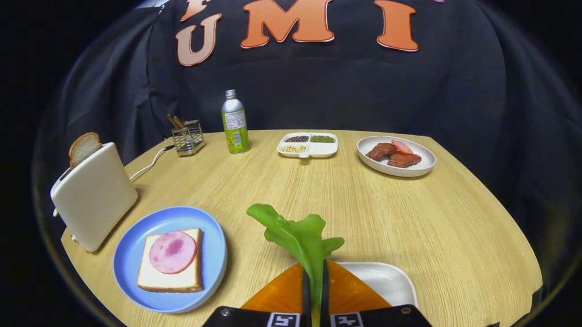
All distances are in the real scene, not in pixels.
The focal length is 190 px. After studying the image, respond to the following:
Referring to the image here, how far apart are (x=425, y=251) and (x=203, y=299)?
0.271m

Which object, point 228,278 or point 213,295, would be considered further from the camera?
point 228,278

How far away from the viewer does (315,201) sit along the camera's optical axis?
323mm

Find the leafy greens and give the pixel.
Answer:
(299, 236)

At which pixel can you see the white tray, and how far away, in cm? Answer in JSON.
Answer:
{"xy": [391, 279], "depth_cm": 15.3}

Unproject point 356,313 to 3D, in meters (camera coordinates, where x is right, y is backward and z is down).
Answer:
(0.025, -0.055, 0.073)

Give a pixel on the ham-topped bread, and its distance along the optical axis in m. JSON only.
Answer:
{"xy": [170, 262], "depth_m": 0.171}

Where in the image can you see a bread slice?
(84, 146)

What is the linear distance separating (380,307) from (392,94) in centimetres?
74.1

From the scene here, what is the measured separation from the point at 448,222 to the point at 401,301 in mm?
175

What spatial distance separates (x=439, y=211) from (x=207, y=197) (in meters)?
0.426

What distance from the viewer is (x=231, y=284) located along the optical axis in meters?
0.180

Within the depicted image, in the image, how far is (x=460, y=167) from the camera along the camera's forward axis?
1.213 feet

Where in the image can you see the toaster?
(95, 196)

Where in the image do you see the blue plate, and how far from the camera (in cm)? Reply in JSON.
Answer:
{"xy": [210, 240], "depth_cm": 22.8}

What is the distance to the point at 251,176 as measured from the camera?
42.7 centimetres

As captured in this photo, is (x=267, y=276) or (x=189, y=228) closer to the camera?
(x=267, y=276)

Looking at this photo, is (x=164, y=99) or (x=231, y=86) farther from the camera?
(x=164, y=99)

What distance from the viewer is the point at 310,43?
0.587 m

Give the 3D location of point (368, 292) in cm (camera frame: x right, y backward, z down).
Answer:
(4.1, -7.8, 8.1)

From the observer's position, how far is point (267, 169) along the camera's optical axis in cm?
45.4

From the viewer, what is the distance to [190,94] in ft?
2.785

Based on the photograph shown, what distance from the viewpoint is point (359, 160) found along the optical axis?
45.5 cm
